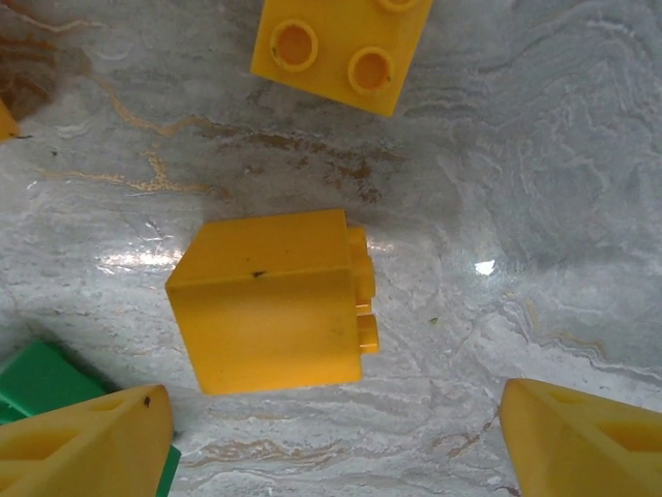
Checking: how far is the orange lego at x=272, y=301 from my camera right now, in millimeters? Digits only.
83
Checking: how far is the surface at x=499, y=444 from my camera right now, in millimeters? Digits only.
155
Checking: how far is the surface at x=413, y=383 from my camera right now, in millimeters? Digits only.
139
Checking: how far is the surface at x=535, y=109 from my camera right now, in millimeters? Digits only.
98
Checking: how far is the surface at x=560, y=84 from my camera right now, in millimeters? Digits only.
95
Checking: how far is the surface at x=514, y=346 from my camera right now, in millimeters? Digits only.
132
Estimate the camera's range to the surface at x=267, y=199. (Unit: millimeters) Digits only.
107
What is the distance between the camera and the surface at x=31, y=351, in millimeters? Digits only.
116
